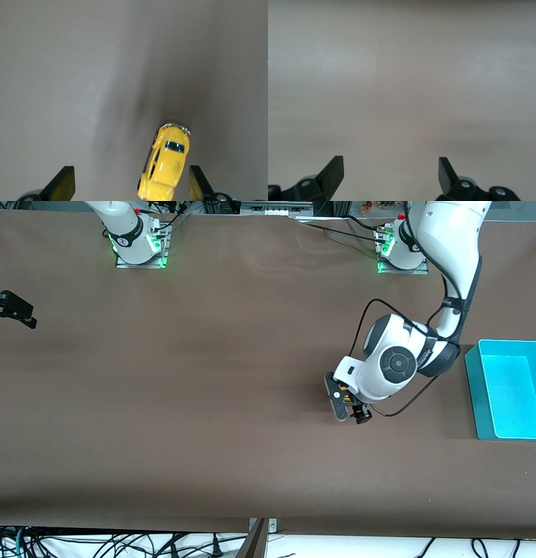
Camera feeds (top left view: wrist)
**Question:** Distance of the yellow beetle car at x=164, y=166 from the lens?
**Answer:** About 8.8 in.

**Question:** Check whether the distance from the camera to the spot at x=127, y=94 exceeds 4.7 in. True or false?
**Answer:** True.

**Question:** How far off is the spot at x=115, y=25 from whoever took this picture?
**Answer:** About 9.7 in.

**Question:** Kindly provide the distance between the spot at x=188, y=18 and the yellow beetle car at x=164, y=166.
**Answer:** About 7.4 in.

